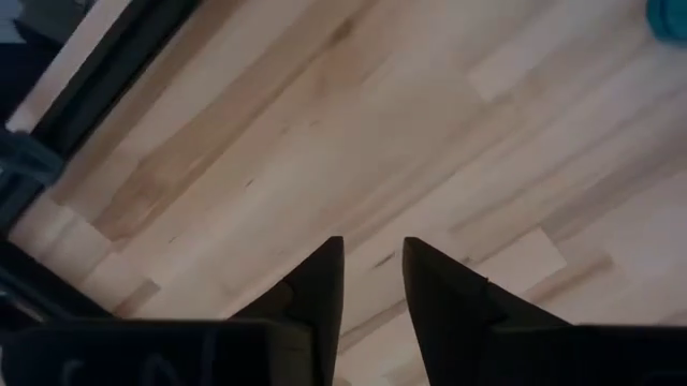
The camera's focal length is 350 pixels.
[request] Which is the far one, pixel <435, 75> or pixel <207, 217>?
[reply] pixel <207, 217>
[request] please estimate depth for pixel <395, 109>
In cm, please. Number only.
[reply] 21.7
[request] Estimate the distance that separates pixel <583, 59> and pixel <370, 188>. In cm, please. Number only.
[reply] 14.8
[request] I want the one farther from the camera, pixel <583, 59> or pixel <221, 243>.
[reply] pixel <221, 243>
